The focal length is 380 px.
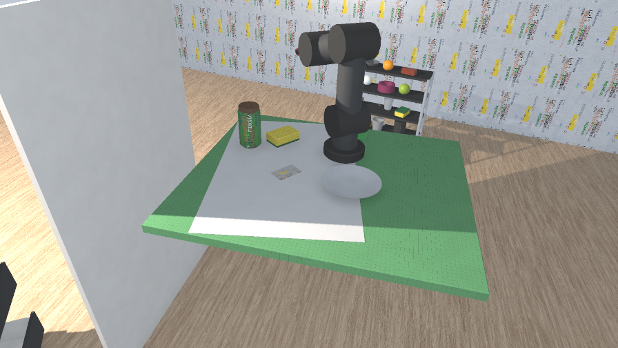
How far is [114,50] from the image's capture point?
3.896 feet

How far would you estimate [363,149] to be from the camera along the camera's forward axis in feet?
4.29

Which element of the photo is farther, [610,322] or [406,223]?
[610,322]

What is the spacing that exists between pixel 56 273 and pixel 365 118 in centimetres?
174.5

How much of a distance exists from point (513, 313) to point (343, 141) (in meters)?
1.28

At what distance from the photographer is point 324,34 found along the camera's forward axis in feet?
4.10

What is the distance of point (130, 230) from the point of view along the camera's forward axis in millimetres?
1410

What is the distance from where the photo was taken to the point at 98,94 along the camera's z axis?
1.15 meters

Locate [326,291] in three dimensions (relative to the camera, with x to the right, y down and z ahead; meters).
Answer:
(0.087, 0.580, 1.897)

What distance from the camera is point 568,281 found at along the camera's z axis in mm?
2010

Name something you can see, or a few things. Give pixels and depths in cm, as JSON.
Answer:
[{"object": "plate", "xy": [351, 181], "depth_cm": 119.1}, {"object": "card", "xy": [286, 172], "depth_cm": 122.9}, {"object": "sponge", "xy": [283, 136], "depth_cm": 136.1}, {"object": "jar", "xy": [249, 124], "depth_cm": 129.4}]

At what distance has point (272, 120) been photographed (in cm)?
154.9

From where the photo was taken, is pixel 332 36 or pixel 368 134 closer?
pixel 332 36

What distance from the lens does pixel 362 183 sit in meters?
1.19

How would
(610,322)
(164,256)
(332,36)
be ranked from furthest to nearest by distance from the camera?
(610,322)
(164,256)
(332,36)

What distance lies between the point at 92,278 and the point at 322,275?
108.2cm

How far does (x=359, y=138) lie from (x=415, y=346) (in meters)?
0.95

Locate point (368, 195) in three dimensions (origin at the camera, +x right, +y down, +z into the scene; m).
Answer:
(0.173, 0.061, 1.117)
